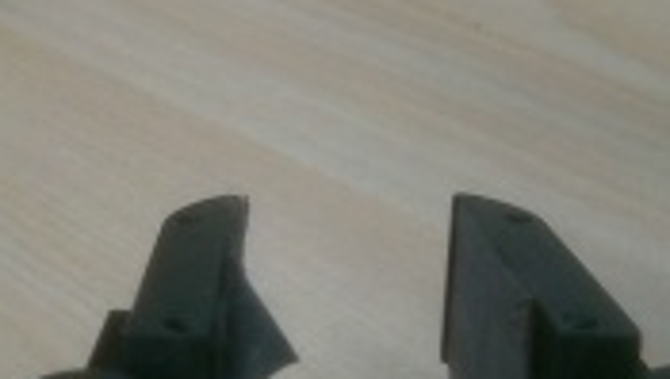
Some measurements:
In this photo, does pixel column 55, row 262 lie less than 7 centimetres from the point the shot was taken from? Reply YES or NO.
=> NO
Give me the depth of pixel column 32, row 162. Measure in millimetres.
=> 178 millimetres
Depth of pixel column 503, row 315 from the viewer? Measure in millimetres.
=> 85 millimetres
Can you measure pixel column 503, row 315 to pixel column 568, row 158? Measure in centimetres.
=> 6.8 centimetres
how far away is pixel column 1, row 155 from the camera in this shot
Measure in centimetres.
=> 18.2 centimetres
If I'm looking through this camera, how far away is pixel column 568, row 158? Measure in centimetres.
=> 14.7 centimetres
